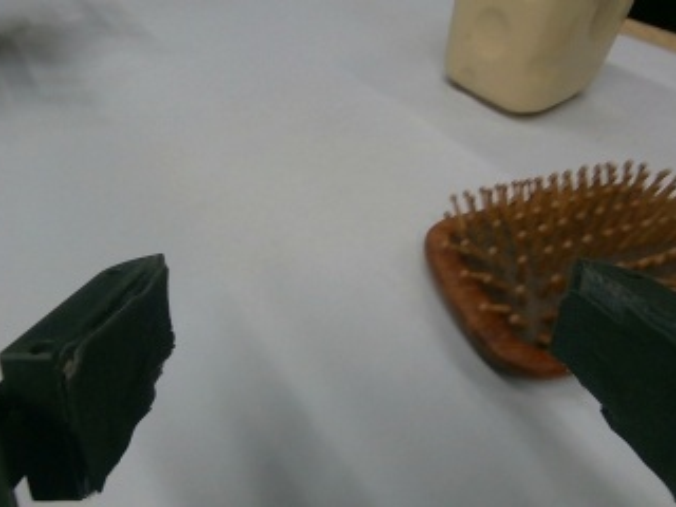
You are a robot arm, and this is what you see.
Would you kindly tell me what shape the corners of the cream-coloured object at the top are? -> The visible corners of its base are rounded.
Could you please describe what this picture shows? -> A brown hairbrush with its bristles facing up lies on a white surface between two dark gripper fingers, with part of a cream-coloured object behind it.
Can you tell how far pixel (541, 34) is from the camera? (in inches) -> About 10.3 inches from the camera.
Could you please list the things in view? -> Hairbrush, cream-coloured object, two gripper fingers, white surface
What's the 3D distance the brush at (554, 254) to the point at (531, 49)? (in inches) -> Close to 5.6 inches.
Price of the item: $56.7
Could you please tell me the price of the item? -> The price of the item is $56.7.
